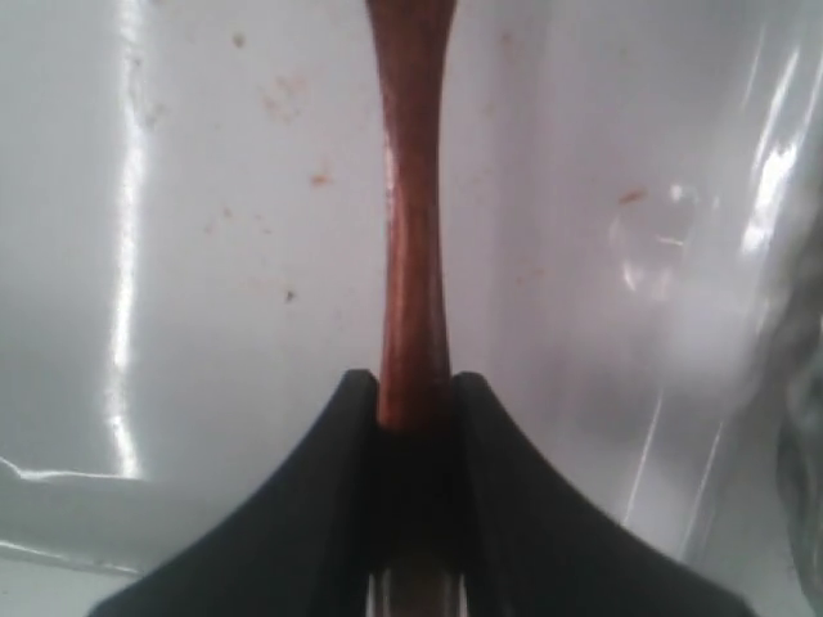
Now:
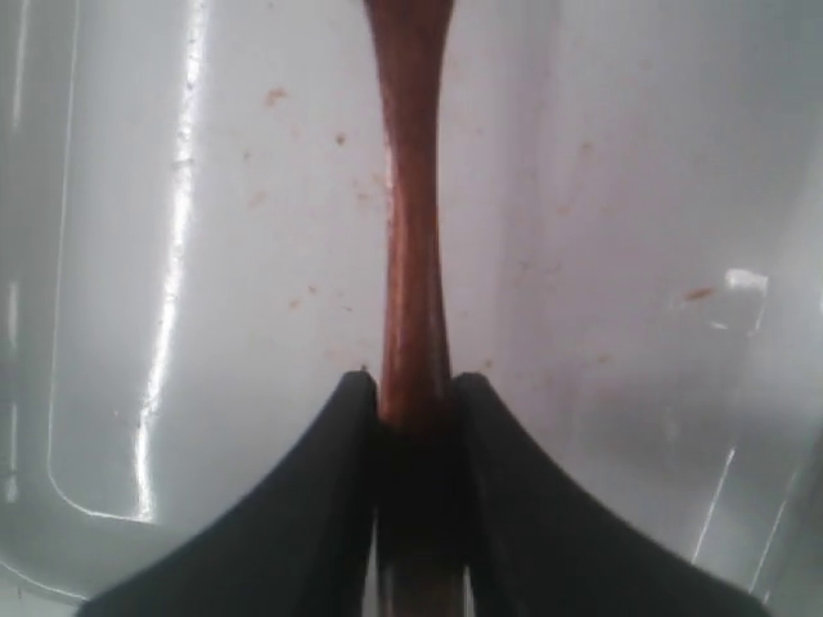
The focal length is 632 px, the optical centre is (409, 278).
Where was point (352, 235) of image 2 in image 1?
[271, 154]
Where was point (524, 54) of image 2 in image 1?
out of view
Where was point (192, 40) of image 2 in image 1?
out of view
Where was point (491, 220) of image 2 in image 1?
hidden
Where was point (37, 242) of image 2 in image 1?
out of view
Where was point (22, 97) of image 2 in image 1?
out of view
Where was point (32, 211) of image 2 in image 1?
out of view
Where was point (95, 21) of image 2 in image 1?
out of view
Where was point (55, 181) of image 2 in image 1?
out of view
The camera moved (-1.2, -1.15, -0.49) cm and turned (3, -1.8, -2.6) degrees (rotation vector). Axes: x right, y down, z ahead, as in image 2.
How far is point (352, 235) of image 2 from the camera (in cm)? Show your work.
Same point in image 1: (271, 154)
Lens distortion: small
Without the rotation = (271, 154) rotated by (-3, 1.8, 2.6) degrees = (298, 183)
Parallax in x = 298 - 352 = -54 px
Pixels from centre = 298 - 409 = -111 px
Depth = (focal length * move right - pixels from centre * move ahead) / parallax = (632 * (-1.2) - (-111) * (-0.49)) / (-54) = (-758.4 - 54.39) / (-54) = -812.79 / (-54) = 15.1 cm
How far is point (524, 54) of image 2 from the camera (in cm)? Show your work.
Same point in image 1: out of view, so can't triangulate
Depth by eye ≈ 14.1 cm
